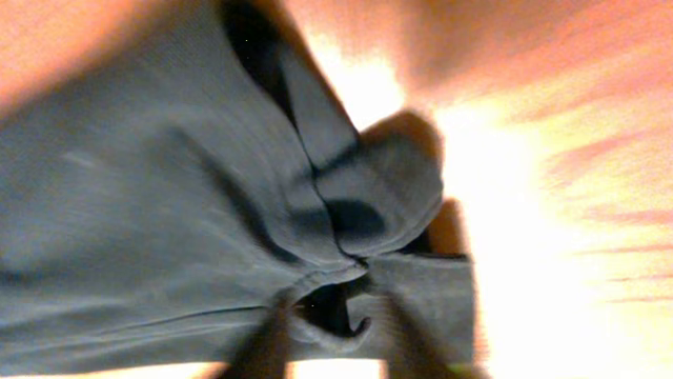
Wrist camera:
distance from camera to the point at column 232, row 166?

139 mm

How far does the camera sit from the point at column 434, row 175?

133 mm

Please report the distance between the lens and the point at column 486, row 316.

182 mm

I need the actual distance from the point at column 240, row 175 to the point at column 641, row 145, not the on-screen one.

146 mm

